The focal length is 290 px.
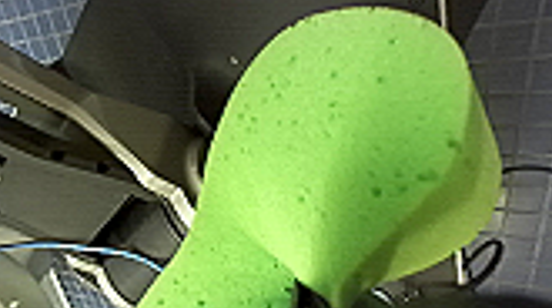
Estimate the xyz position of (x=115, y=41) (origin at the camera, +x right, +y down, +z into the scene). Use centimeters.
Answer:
(-20.9, -14.6, 37.5)

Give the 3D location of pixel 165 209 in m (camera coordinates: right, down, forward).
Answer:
(-0.091, 0.046, 0.238)

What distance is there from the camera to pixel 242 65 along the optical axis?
0.918 feet

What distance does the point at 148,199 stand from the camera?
0.230 meters

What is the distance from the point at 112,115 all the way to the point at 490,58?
0.540 meters

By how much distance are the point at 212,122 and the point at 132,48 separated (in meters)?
0.185

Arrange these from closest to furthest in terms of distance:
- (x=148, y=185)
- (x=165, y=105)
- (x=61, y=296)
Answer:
(x=148, y=185), (x=165, y=105), (x=61, y=296)

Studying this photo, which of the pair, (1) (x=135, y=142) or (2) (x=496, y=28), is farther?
(2) (x=496, y=28)

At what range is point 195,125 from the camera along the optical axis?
272 millimetres

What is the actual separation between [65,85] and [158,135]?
0.084 m

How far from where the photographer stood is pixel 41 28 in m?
0.718

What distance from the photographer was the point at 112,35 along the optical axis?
37.6 cm

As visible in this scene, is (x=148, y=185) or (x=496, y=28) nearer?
(x=148, y=185)

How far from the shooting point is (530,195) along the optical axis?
51.4cm

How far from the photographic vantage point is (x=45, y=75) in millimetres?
229

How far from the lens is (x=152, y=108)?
1.208ft

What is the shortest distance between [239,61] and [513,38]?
0.440 meters
